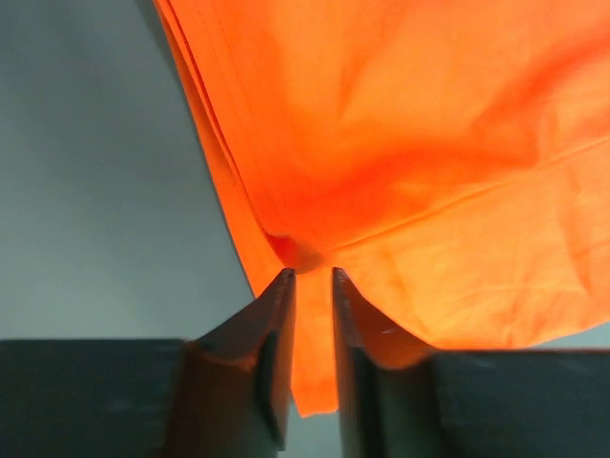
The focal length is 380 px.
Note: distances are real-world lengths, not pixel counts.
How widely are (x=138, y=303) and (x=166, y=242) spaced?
0.046m

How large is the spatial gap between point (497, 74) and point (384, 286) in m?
0.139

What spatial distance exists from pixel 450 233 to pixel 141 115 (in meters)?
0.189

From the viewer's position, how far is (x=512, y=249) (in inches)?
10.04

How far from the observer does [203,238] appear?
8.18 inches

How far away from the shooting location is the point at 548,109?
20.9cm

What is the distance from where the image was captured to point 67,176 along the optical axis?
7.01 inches

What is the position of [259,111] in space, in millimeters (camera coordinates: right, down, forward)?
(-22, -56, 178)

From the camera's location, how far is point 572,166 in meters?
0.230

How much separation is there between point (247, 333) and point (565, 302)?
0.984 ft

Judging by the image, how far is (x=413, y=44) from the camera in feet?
0.587

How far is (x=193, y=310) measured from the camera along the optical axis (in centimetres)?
23.0

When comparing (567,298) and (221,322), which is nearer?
(221,322)

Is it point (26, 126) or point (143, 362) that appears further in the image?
point (26, 126)

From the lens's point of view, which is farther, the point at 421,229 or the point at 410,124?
the point at 421,229

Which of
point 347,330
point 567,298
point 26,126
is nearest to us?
point 347,330

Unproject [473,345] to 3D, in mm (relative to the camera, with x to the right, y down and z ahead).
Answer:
(135, 93, 297)

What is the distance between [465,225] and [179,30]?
0.631ft

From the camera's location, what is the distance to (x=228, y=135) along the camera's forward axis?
0.593 feet

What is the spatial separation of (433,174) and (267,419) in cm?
17.9

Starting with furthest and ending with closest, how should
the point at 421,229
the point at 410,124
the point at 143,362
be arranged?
the point at 421,229, the point at 410,124, the point at 143,362

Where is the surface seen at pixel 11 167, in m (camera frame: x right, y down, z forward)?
(-0.134, -0.028, 0.172)

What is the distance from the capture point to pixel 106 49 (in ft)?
0.514
